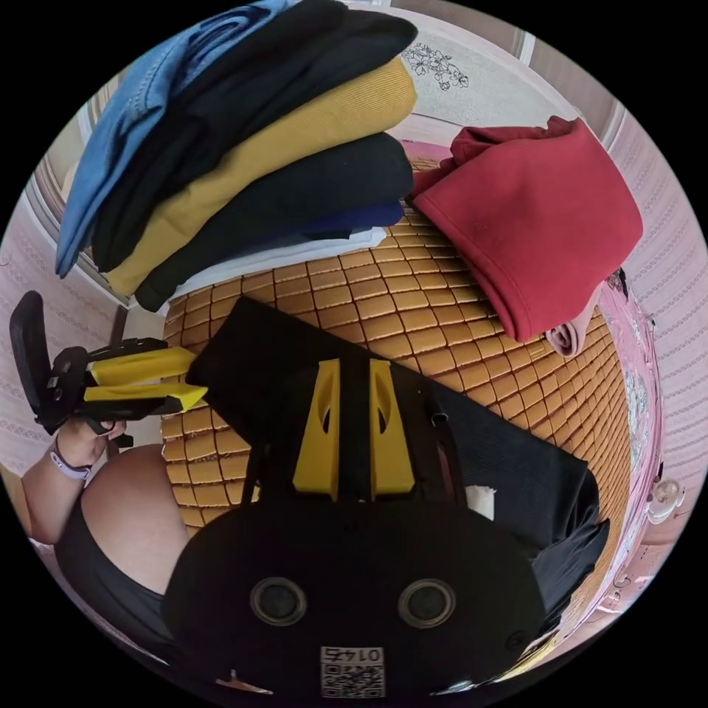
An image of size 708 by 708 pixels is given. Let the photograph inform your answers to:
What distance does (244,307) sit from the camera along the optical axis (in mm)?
188

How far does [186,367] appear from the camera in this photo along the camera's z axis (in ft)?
0.53

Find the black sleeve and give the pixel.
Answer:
(295,368)

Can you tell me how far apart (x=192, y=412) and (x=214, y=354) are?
6.1 centimetres

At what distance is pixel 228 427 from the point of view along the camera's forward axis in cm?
15.2

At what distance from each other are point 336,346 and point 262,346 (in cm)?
6.8

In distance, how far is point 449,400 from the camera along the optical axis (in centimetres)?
16.4

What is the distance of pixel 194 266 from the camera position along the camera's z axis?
0.16 meters

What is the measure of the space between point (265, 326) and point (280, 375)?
5.1cm

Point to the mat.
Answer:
(412,311)

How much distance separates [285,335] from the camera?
0.18 m

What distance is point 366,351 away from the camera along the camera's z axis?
182mm

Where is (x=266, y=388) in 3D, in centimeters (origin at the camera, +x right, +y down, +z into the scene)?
(-7.5, 2.3, 16.2)

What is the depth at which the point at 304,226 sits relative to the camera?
6.52 inches

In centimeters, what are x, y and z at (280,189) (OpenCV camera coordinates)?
(-5.7, -13.0, 11.9)

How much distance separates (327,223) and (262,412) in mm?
180
